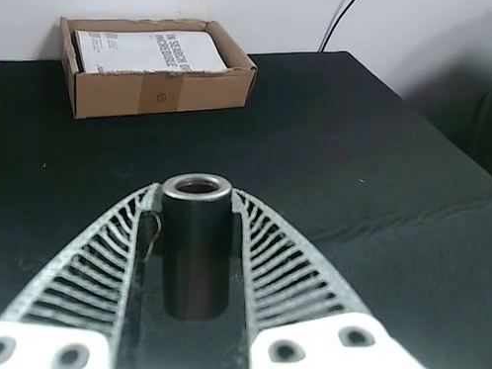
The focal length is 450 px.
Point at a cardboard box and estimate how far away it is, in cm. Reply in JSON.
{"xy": [108, 94], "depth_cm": 42.4}
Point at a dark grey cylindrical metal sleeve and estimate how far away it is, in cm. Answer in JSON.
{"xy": [196, 200], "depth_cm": 11.8}
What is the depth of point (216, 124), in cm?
47.4
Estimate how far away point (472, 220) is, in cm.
42.8
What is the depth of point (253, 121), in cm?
49.0
